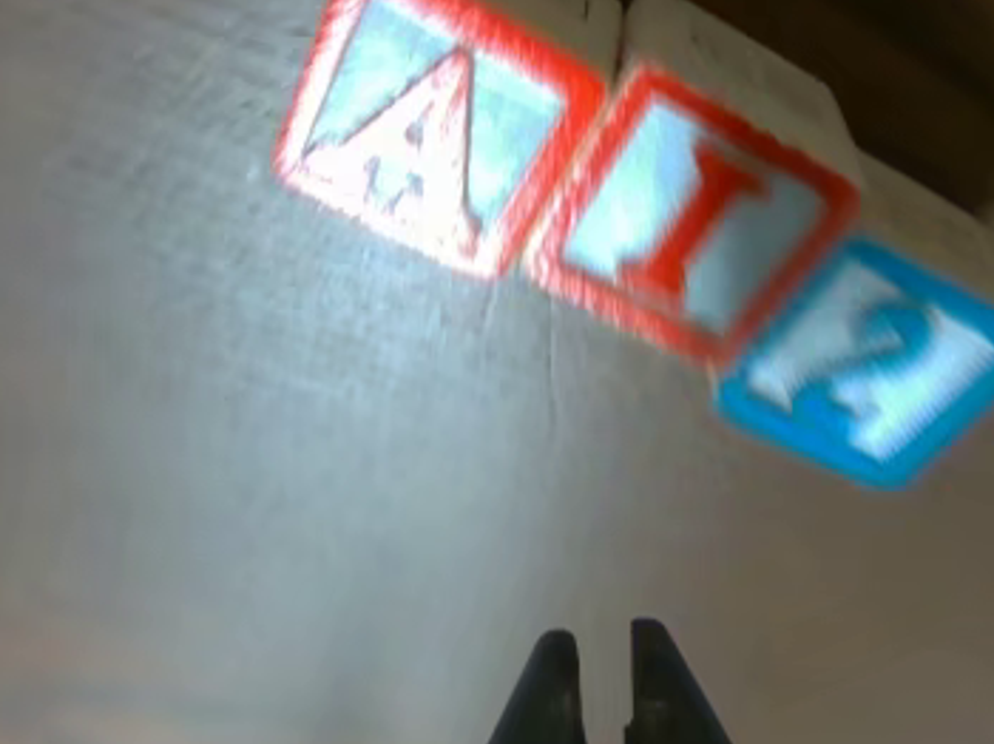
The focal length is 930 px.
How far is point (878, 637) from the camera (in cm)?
19.2
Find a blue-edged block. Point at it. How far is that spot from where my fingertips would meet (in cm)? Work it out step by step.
Where the fingertips would meet: pixel (576, 700), depth ≈ 9.5 cm
Blue-edged block: pixel (887, 356), depth ≈ 11.1 cm
Ahead = object depth − fingertip depth = 11.1 − 9.5 = 1.6 cm
Right of the fingertips ≈ 3.7 cm
Down from the fingertips ≈ -3.6 cm
Total distance = √(ahead² + right² + down²) = √(1.6² + 3.7² + (-3.6)²) = 5.4 cm
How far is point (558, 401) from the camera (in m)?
0.160
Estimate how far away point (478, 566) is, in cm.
18.9
